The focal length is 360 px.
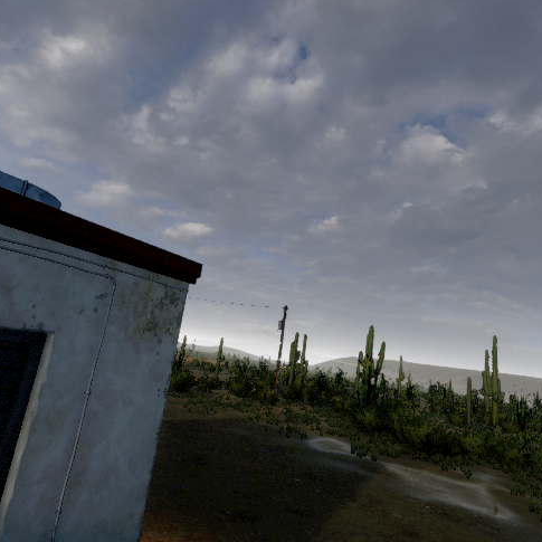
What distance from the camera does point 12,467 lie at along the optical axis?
113 inches

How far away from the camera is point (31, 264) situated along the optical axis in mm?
2950

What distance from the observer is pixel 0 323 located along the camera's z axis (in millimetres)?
2766

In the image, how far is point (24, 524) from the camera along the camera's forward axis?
2.89m

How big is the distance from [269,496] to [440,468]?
11.5m

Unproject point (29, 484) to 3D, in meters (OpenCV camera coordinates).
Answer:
(-2.00, 1.77, 2.92)

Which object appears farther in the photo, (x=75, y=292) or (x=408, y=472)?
(x=408, y=472)

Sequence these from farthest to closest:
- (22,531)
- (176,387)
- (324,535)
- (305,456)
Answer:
(176,387) → (305,456) → (324,535) → (22,531)

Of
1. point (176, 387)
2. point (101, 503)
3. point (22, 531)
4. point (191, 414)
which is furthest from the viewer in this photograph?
point (176, 387)

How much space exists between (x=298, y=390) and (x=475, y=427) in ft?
65.8

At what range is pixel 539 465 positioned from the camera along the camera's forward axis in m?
20.1

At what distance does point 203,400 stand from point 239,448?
12413mm

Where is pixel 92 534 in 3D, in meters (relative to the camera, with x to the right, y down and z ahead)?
(-1.68, 2.48, 3.35)

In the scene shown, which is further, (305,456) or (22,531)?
(305,456)

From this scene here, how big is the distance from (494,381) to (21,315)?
151 ft

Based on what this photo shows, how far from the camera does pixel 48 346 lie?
307 cm

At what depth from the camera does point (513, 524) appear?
35.7 ft

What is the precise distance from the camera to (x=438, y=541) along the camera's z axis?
8.79m

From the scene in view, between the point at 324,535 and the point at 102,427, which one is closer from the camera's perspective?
the point at 102,427

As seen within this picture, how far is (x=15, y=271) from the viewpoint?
112 inches

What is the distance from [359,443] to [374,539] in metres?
12.8

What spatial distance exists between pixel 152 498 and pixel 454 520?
838 centimetres

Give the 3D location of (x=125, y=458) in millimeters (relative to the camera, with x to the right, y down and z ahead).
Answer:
(-1487, 1922, 3634)
